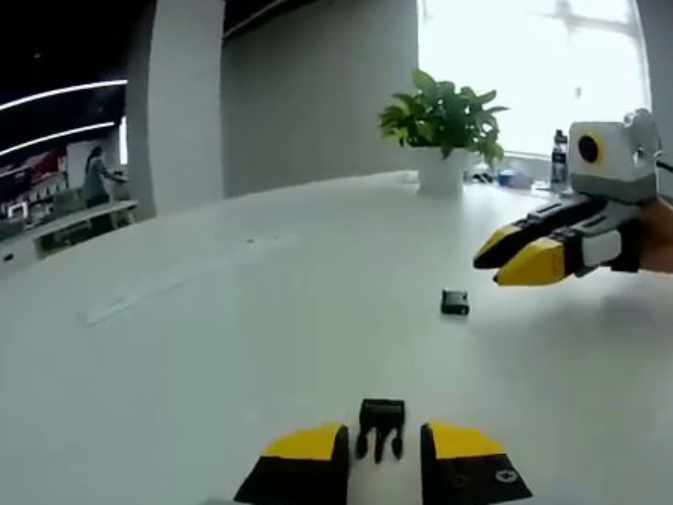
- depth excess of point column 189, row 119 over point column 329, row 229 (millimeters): 2623
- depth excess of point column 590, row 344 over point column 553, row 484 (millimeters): 76
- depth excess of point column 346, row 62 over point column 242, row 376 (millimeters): 2289
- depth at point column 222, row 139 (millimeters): 3679
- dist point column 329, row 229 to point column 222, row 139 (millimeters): 3800
